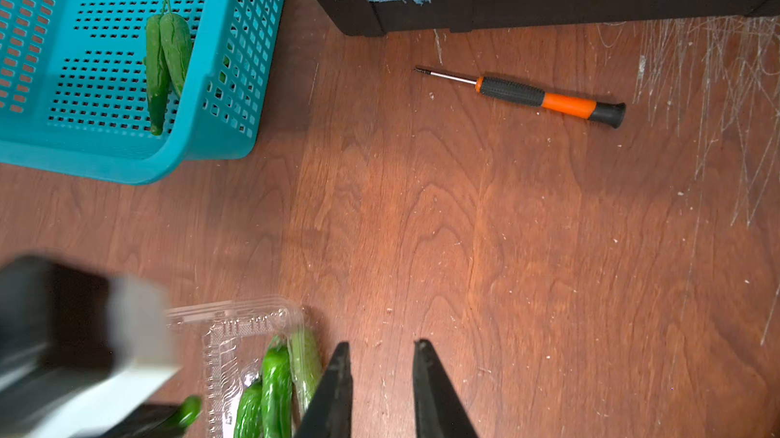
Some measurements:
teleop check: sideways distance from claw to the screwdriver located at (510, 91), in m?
My estimate is 0.082 metres to the right.

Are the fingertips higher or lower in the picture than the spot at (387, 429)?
The fingertips are higher in the picture.

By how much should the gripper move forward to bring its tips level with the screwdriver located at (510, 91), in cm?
17.1 centimetres in the pointing direction.

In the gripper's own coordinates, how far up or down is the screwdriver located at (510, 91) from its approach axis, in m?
Move the gripper 0.036 metres up.

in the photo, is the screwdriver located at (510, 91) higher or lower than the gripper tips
The screwdriver located at (510, 91) is higher in the photo.

